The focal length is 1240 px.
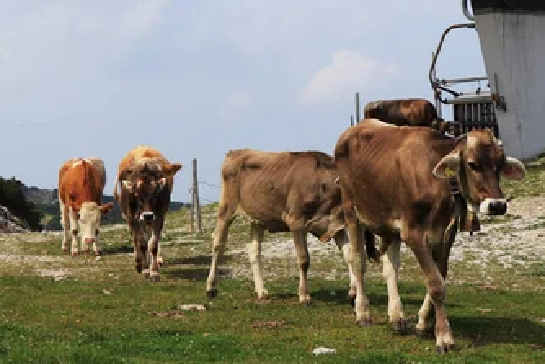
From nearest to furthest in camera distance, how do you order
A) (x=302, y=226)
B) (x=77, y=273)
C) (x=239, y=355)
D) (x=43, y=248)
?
(x=239, y=355)
(x=302, y=226)
(x=77, y=273)
(x=43, y=248)

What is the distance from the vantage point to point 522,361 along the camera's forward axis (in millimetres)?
13362

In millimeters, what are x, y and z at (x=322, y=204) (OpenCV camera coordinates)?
(791, 363, 19701)

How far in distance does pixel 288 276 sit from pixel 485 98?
74.7 ft

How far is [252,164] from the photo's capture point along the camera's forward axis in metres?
21.1

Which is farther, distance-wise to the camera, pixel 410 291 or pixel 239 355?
pixel 410 291

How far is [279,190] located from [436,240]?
217 inches

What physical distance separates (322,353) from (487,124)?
33.7 m

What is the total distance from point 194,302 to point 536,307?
5.33m

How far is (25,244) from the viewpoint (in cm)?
3492

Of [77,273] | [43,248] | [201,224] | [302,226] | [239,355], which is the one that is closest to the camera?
[239,355]

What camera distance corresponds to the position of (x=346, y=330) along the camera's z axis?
52.3 ft

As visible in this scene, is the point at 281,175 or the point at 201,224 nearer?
the point at 281,175

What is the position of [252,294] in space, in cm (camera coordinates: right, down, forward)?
(-34, 190, 2090)

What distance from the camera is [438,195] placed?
1490cm

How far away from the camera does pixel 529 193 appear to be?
117 feet

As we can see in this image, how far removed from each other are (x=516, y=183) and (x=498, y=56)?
8370 mm

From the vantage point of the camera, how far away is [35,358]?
1157cm

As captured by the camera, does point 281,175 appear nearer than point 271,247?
Yes

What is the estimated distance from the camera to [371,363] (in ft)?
42.7

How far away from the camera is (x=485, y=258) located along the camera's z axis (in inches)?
1052

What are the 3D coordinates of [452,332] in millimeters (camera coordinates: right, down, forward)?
(2305, 1919, 15790)

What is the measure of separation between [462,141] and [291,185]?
5.76 metres
